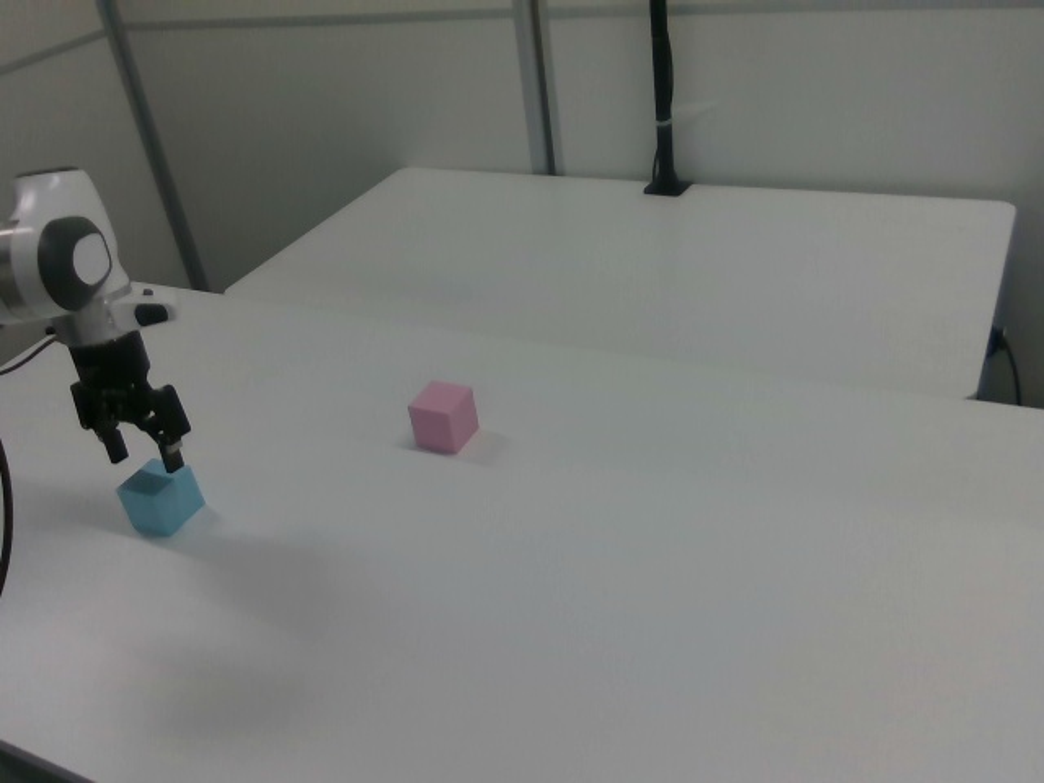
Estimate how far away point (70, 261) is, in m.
0.940
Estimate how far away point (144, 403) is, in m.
1.100
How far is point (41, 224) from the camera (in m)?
0.940
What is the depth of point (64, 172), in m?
0.997
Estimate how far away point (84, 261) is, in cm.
95.8
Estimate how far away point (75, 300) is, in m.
0.957
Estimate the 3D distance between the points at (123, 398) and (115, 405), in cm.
2.0
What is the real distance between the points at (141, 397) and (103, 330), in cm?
8.8
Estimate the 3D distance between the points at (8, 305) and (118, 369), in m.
0.157
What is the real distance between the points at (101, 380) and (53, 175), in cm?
22.2
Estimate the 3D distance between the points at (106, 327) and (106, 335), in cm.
0.9
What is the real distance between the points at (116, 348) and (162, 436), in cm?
11.1
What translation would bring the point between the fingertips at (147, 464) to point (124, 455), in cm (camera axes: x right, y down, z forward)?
-3.6, -0.8, 2.3
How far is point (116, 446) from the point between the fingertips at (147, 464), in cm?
4.7
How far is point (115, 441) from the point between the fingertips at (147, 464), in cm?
5.0
